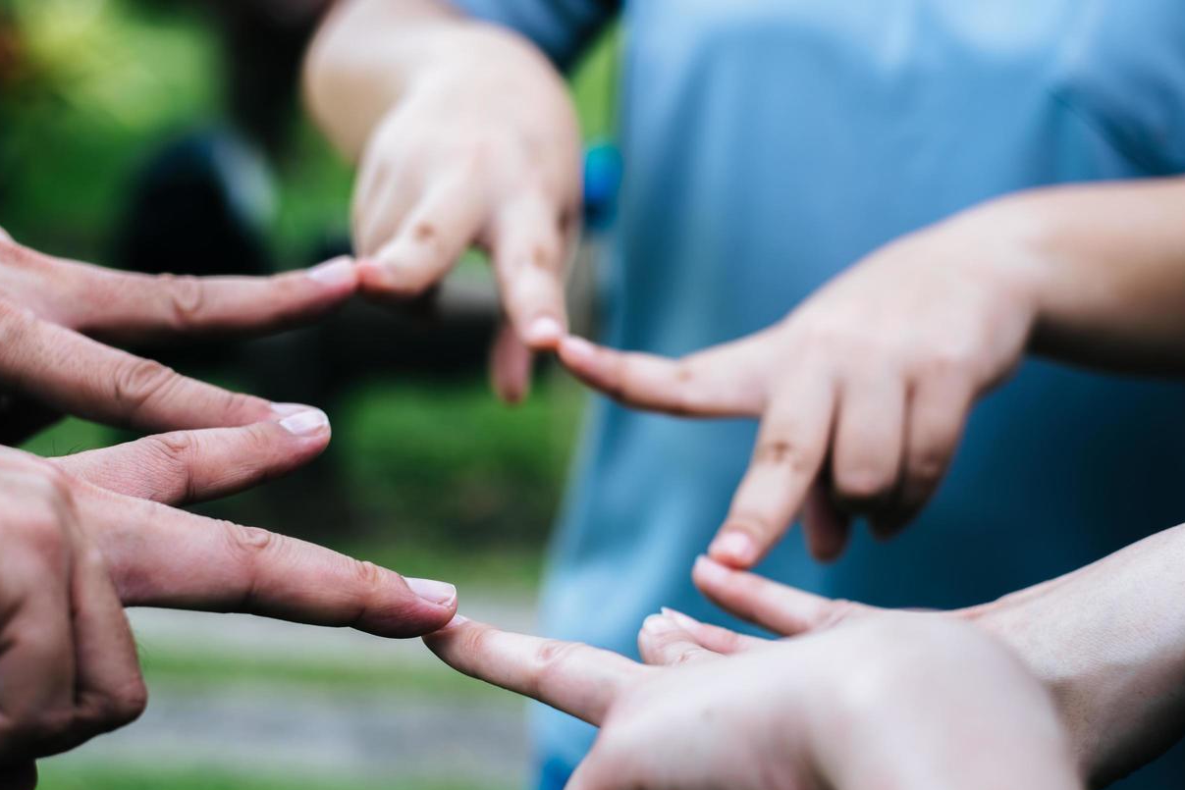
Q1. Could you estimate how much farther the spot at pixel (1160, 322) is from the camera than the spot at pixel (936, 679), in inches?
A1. 7.6 inches.

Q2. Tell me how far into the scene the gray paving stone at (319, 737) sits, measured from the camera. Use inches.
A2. 69.1 inches.

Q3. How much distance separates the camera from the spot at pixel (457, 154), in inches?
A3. 32.6 inches.

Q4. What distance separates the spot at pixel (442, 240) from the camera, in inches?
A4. 31.8 inches.

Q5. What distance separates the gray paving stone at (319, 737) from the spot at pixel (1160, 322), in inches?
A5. 45.1 inches.

